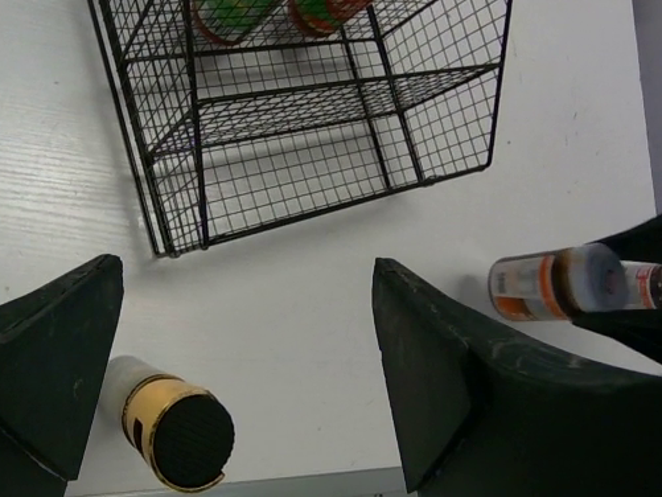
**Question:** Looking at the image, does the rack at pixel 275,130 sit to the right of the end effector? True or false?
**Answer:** True

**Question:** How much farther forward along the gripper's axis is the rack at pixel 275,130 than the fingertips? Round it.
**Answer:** 26 cm

